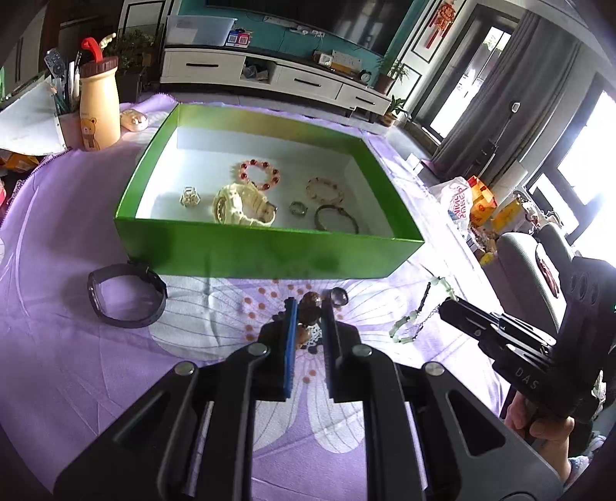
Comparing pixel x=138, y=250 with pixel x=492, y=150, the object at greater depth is pixel x=492, y=150.
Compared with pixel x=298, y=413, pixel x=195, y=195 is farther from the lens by 7.6cm.
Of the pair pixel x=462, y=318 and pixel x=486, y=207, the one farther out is pixel x=486, y=207.
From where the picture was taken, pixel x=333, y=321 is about 9.9cm away.
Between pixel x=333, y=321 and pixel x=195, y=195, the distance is 20.4cm.
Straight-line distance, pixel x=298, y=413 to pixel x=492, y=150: 220.6cm.
